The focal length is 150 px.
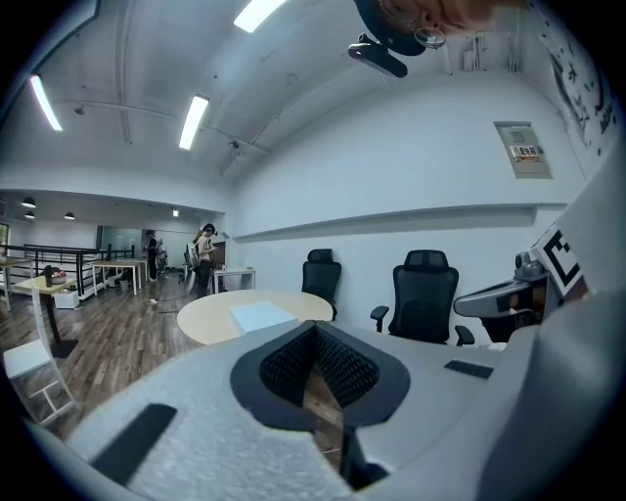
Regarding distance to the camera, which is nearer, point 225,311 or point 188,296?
point 225,311

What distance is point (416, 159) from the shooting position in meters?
1.036

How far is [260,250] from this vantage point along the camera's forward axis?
110.76 inches

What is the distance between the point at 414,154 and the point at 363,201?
0.654 meters

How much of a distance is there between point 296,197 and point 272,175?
0.884m

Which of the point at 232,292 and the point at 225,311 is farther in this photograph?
the point at 232,292

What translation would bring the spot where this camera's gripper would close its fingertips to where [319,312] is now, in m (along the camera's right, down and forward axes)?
(0.037, 0.352, 0.763)

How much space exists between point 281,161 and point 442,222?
95.13 inches

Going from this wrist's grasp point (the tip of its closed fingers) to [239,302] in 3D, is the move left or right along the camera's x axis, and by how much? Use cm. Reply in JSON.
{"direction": "left", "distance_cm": 53.7}

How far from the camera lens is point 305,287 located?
1793 mm

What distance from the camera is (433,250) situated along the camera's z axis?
97.5cm

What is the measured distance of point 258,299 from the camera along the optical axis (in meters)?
1.080

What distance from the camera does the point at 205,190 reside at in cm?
310.6

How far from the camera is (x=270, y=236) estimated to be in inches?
102.39

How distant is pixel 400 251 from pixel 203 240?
2923mm

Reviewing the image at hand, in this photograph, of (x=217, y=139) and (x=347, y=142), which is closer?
(x=347, y=142)

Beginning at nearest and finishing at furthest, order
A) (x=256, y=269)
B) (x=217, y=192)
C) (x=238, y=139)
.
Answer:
(x=238, y=139)
(x=256, y=269)
(x=217, y=192)

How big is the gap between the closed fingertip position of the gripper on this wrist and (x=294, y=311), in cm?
86.4

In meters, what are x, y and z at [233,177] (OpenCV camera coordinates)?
(-2.158, -1.918, 3.561)

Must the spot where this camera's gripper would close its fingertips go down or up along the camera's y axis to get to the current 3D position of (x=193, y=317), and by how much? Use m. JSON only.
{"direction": "down", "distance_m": 0.334}

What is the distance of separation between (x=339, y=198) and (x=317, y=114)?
56.84 inches

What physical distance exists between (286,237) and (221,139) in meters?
2.434

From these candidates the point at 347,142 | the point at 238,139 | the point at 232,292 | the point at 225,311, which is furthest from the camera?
the point at 238,139

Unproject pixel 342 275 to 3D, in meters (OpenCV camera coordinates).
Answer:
(0.346, 0.316, 1.632)

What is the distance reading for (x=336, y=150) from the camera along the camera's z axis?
1580mm

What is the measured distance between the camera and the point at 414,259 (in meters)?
1.046

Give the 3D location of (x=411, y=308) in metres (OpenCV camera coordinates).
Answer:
(0.794, 0.492, 1.007)
